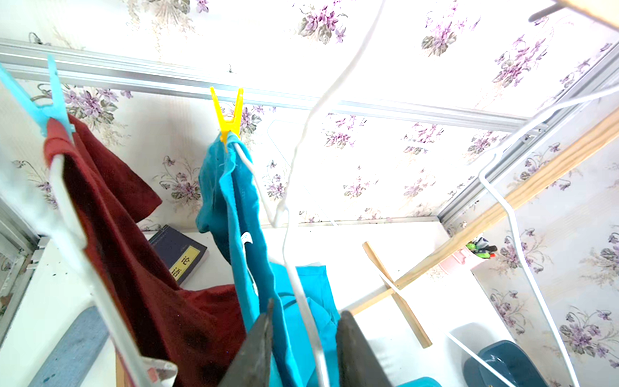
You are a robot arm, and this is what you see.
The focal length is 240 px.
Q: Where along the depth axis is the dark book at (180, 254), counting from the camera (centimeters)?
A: 54.9
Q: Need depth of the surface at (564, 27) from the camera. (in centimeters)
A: 47.7
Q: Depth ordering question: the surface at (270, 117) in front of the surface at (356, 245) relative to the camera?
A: yes
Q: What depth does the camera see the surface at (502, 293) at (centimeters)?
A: 77.7
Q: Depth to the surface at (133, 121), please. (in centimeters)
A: 40.6
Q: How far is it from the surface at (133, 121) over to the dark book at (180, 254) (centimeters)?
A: 28.4
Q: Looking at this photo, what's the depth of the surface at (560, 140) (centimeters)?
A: 64.0
